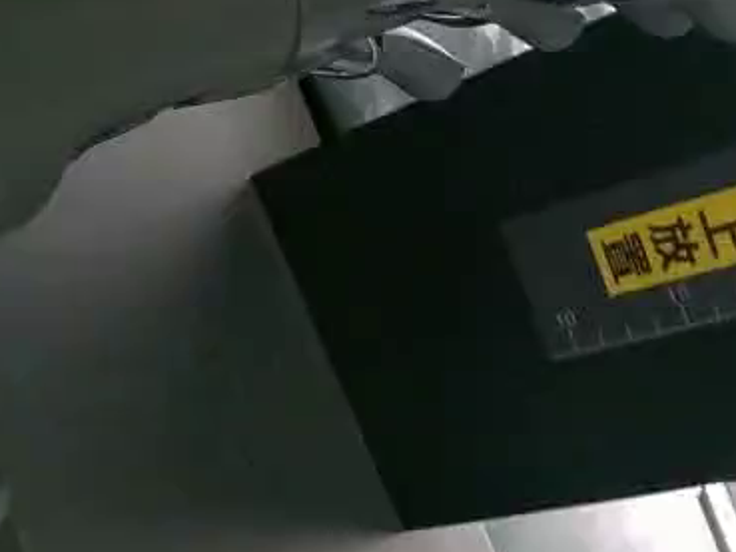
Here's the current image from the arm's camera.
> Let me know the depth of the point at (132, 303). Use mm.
294 mm
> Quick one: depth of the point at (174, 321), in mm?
304 mm
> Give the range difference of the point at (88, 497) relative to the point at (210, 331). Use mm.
-45 mm
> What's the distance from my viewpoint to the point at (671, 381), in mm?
267 mm
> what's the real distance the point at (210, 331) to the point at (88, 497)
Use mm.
67 mm
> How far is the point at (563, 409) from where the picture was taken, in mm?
294 mm
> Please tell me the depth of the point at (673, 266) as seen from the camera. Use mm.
256 mm
